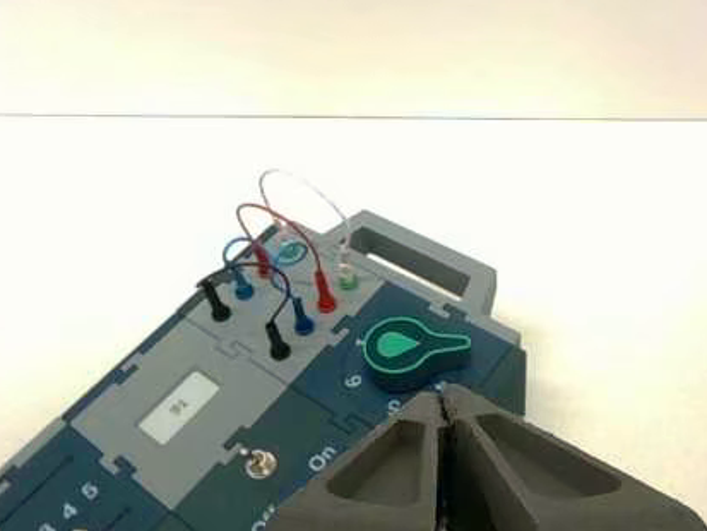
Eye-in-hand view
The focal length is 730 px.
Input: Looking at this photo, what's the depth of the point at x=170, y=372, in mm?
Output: around 482 millimetres
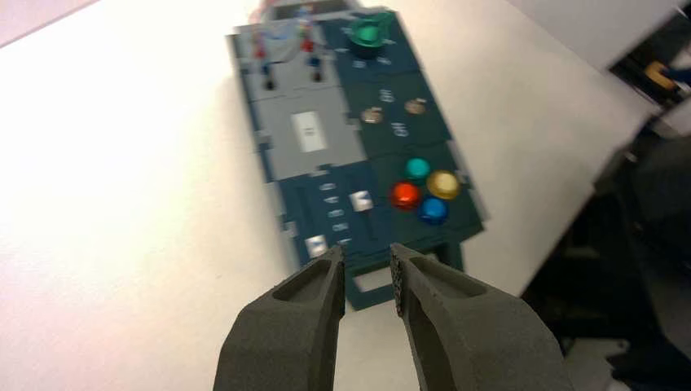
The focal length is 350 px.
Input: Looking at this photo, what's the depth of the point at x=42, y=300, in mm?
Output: around 378 millimetres
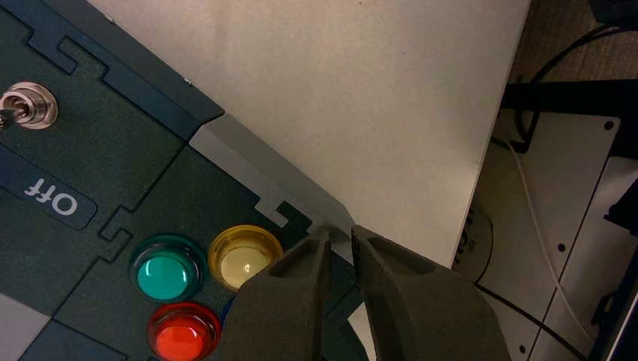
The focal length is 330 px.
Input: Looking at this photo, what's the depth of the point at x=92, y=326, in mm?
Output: around 146 millimetres
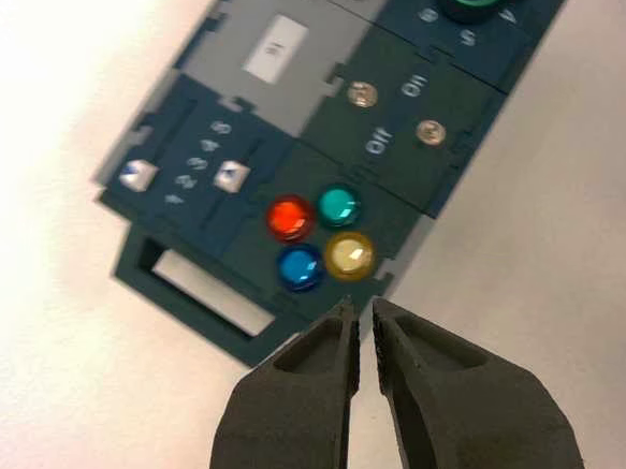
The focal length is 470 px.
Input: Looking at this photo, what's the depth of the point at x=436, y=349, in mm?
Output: around 97 millimetres
